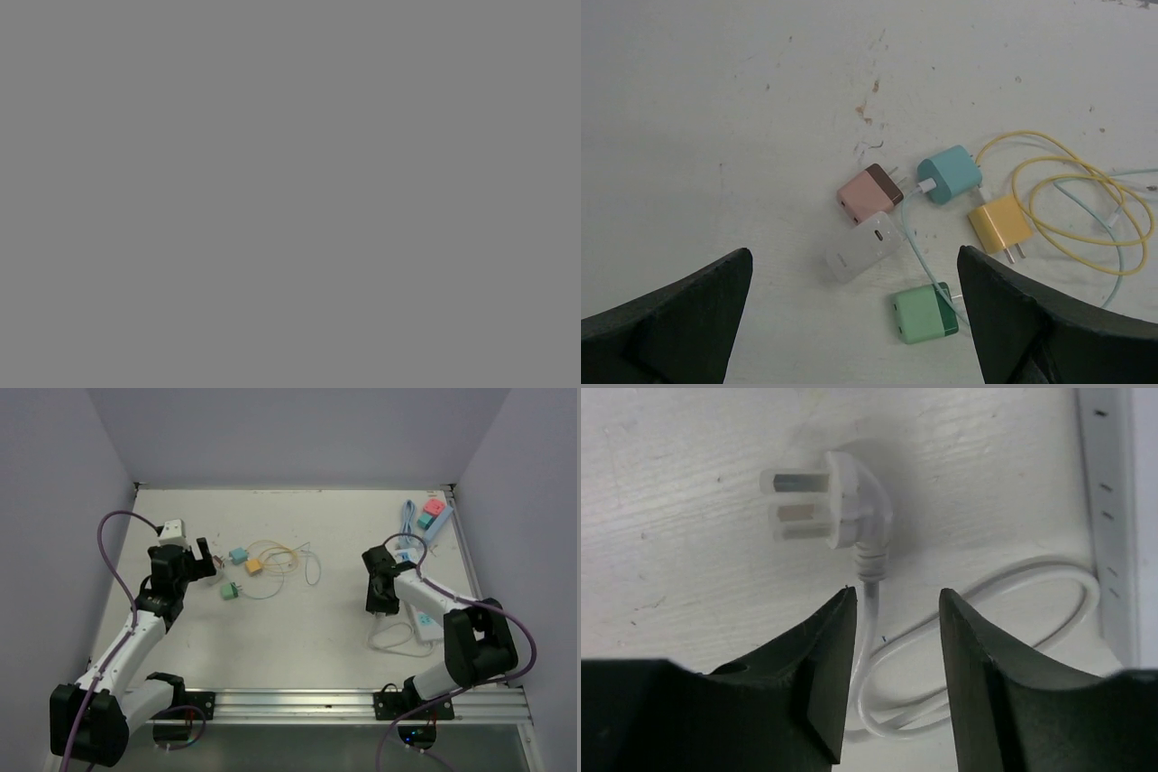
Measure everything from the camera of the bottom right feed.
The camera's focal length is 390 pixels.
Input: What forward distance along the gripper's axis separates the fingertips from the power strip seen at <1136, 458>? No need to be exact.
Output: 2 cm
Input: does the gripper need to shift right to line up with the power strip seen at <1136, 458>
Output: yes
